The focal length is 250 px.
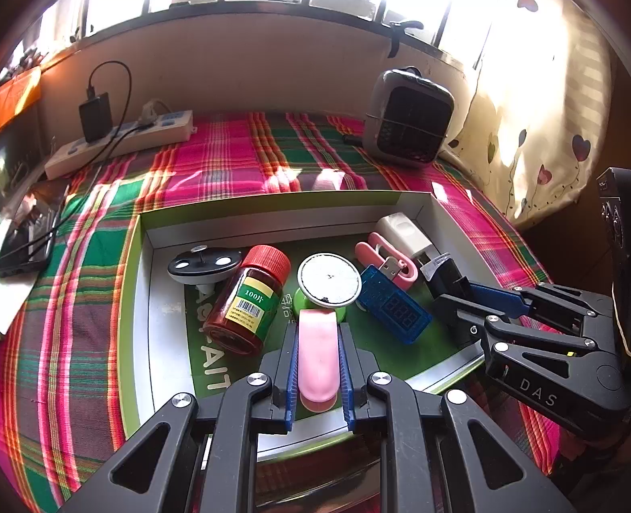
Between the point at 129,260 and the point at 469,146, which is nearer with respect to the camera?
the point at 129,260

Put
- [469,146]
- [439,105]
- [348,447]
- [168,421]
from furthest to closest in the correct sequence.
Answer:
[469,146]
[439,105]
[348,447]
[168,421]

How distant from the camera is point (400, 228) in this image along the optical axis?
7.31 inches

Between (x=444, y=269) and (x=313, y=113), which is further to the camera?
(x=313, y=113)

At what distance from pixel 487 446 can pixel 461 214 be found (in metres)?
0.29

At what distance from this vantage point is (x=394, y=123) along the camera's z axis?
27.4 centimetres

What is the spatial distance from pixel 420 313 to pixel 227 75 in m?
0.44

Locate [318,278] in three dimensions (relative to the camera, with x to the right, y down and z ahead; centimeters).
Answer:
(0.2, 1.1, 12.6)

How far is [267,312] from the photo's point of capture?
0.378 ft

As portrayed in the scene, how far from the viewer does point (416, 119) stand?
267 millimetres

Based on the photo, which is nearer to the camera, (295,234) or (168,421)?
(168,421)

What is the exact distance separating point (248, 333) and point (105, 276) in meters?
0.13

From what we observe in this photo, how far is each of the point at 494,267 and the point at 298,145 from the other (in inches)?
11.20

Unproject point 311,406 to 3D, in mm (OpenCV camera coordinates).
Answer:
(-2, 66, 96)

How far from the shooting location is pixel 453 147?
48.0 centimetres

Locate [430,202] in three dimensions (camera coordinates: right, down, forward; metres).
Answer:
(0.108, -0.051, 0.211)

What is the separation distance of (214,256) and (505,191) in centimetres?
56.6

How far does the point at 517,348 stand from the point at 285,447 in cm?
11.9

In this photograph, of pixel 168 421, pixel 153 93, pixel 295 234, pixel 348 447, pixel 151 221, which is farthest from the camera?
pixel 153 93

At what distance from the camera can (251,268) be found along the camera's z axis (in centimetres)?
12.4

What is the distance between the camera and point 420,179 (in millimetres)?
315

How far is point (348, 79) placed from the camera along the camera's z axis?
1.231 feet

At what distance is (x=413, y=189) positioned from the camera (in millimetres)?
282
